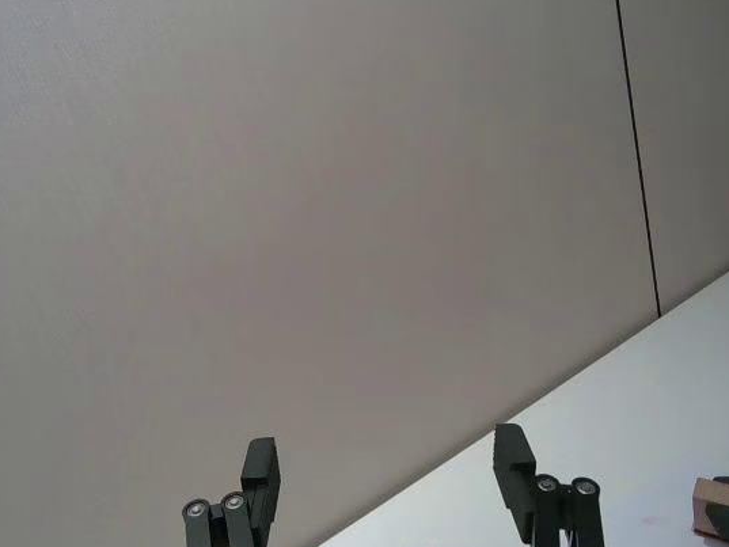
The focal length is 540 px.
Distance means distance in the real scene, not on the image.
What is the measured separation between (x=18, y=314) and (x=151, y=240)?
84 millimetres

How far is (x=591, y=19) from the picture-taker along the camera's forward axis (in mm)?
490

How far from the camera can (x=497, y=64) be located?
17.53 inches

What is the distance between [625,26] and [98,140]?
1.590 feet

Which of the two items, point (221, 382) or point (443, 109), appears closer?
point (221, 382)

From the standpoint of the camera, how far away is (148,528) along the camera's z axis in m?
0.352

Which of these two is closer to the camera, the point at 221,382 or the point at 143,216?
the point at 143,216

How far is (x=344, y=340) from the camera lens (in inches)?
16.01

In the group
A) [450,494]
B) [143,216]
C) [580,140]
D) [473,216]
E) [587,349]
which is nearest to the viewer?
[143,216]

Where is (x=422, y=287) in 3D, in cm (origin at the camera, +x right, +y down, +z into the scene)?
(4.7, 1.1, 43.6)

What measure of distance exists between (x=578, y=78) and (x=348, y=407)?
0.363m

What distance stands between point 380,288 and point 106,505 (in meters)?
0.237

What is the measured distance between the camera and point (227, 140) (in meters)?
0.345

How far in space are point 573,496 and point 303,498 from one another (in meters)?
0.297

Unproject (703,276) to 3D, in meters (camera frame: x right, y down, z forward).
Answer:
(0.404, 0.003, 0.636)

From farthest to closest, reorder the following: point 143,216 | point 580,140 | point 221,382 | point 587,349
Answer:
point 587,349 > point 580,140 > point 221,382 > point 143,216

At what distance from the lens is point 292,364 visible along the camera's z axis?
0.388 meters

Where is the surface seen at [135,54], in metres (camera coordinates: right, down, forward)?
(-0.136, -0.130, 0.313)

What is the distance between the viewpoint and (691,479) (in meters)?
0.377

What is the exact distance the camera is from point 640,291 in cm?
57.9

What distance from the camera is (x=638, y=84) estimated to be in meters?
0.535

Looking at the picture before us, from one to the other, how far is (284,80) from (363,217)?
112 mm

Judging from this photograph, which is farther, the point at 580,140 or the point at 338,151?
the point at 580,140
